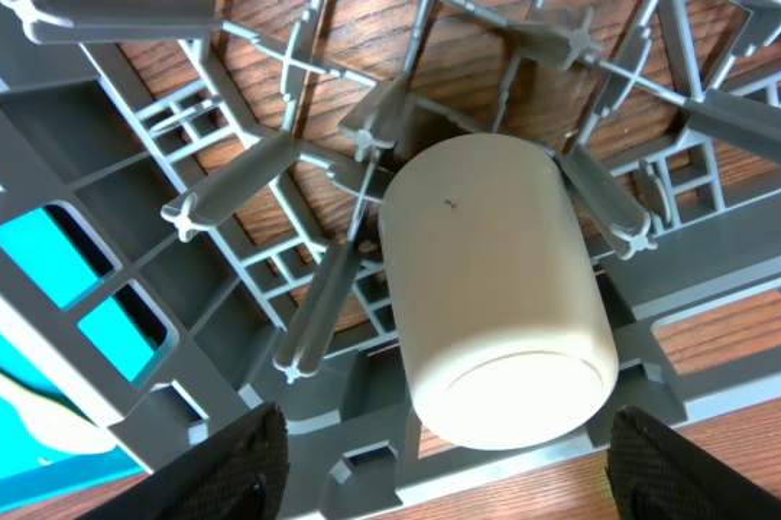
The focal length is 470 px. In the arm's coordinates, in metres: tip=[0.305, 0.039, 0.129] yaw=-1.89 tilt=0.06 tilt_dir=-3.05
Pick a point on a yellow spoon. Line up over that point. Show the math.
Yellow spoon: at (57, 426)
Going straight down, the gripper lands at: (444, 341)
Error right in the image: about -0.225 m
Error up in the image: about -0.140 m
Image right, in the arm's axes = (cos(yaw), sin(yaw)) = (cos(-1.89), sin(-1.89)) = (-0.314, -0.949)
Image up, in the arm's axes = (-sin(yaw), cos(yaw)) = (0.949, -0.314)
Move = error right * image right + error up * image up = -0.225 * (-0.314, -0.949) + (-0.140) * (0.949, -0.314) = (-0.062, 0.257) m
Goal = tip + move = (0.305, 0.039) + (-0.062, 0.257) = (0.243, 0.296) m
Length of the move = sqrt((-0.062)^2 + 0.257^2) = 0.264 m
Lined up before moving (within 0.02 m)? 0.264 >= 0.02, so no
